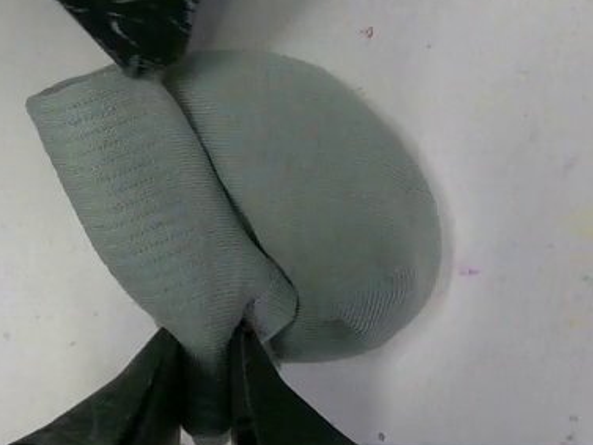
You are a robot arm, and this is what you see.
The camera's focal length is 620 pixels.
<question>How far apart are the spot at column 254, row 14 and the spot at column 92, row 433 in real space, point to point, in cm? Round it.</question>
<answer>roughly 9cm</answer>
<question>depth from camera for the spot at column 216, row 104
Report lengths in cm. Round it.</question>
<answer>That's 13cm.</answer>
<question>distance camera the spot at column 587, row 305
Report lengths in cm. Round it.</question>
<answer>About 14cm from the camera.</answer>
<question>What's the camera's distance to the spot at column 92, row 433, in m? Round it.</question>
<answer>Around 0.08m.</answer>
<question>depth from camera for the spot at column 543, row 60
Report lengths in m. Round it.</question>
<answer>Close to 0.13m.</answer>
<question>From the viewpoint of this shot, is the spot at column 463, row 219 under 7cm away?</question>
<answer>No</answer>
